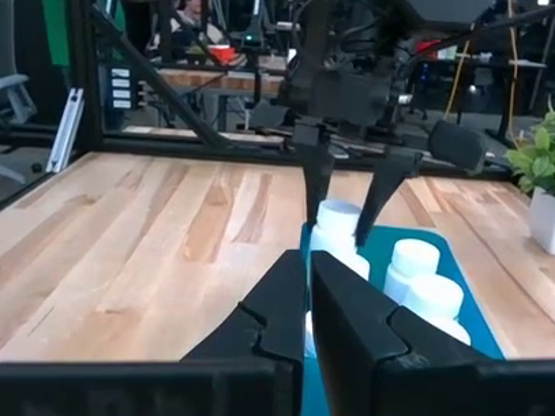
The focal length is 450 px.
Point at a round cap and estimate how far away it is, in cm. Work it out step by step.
Position in the image: (415, 254)
Opposite edges: (393, 254), (438, 263)
Apparent size = sqrt((438 - 393)**2 + (263 - 254)**2) = 46 px
Actual size ~ 3.0 cm
Depth = focal length * actual size / apparent size = 450 * 3.0 / 46 = 29.3 cm
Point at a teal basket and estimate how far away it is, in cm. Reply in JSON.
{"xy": [383, 236], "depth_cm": 46.0}
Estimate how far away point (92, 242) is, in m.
0.479
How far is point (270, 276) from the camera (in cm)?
8.9
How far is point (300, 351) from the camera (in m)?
0.063
